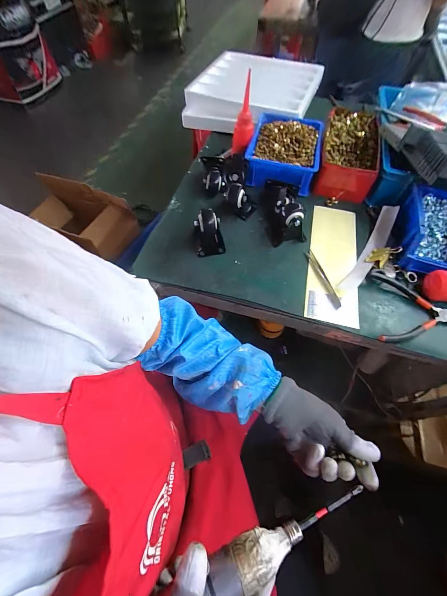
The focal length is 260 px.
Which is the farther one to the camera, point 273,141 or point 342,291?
point 273,141

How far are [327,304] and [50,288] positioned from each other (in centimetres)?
38.9

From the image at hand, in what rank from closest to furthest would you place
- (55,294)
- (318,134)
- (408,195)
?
(55,294) < (408,195) < (318,134)

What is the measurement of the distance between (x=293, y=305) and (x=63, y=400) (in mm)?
342

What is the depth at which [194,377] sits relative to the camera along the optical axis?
365mm

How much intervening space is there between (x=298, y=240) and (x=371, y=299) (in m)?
0.168

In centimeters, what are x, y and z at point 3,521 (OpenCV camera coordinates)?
(-10.7, 10.9, 12.5)

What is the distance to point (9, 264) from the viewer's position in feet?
0.491

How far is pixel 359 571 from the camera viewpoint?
94.8 cm

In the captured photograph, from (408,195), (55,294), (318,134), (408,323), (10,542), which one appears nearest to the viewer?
(10,542)

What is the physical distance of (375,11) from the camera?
790mm

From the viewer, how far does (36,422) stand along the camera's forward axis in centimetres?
15.4

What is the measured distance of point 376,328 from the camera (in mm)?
404

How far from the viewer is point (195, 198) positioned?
54.9cm

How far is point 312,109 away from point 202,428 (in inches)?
37.44

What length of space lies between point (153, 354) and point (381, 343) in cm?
34.9

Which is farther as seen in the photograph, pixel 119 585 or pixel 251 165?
pixel 251 165

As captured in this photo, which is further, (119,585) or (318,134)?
(318,134)

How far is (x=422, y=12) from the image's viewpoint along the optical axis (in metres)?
0.843

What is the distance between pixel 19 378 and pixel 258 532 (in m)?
0.273

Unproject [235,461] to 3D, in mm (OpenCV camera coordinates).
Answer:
(21, 283, 444)

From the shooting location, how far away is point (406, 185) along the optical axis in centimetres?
49.6

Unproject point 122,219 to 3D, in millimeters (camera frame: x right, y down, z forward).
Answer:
(-521, -403, 1327)
